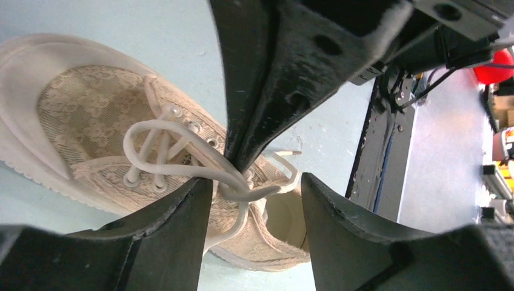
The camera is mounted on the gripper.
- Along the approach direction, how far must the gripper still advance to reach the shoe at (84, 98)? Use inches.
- Around 1.4 inches
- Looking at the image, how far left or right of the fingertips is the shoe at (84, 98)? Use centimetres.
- Left 9.8 centimetres
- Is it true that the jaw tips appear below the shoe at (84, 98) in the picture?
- Yes
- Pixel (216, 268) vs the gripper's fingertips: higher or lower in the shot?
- Lower
